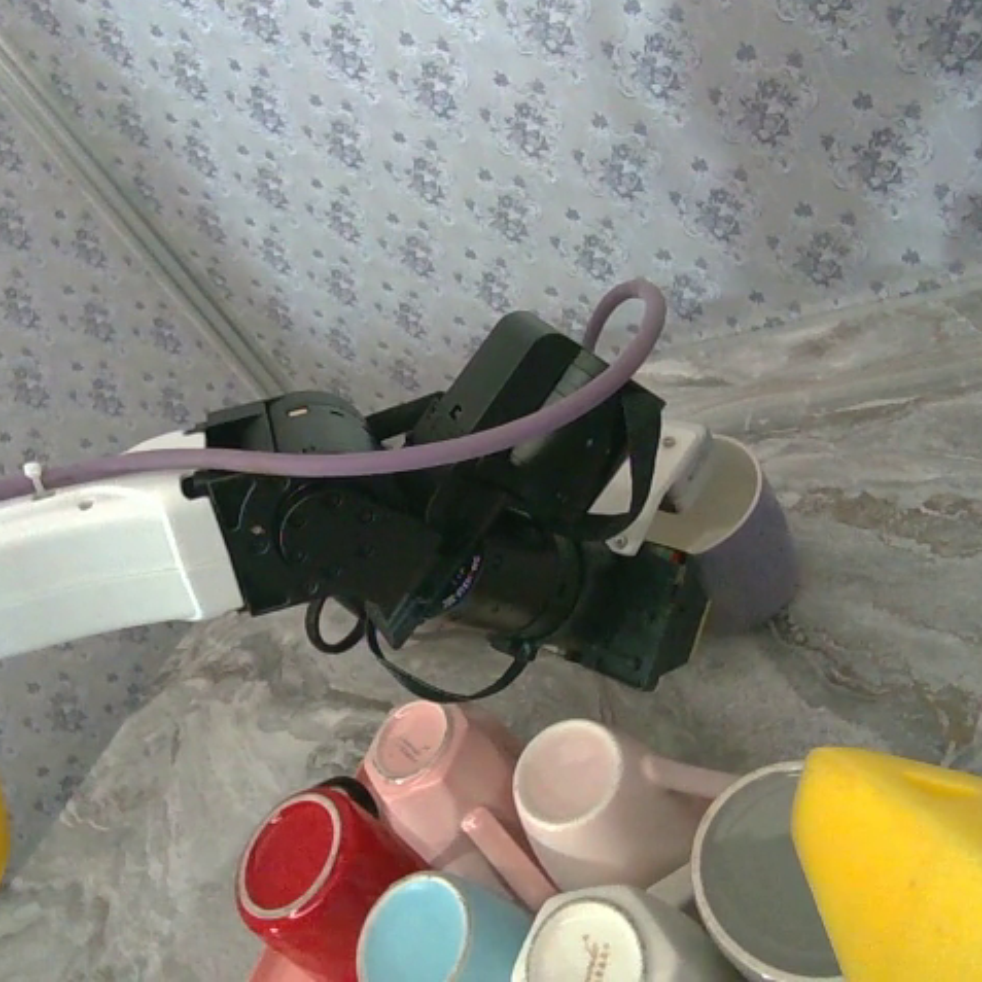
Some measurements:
Input: Are the gripper fingertips closer than 50 cm to the white mug at pixel (610, 812)?
Output: yes
Input: How far must the end effector travel sideways and vertically to aim directly at the red mug at pixel (318, 863)?
Output: 3.9 cm left and 28.5 cm down
Input: Would the red mug at pixel (318, 863) remain out ahead of the end effector after it moves 10 cm forward?
Output: yes
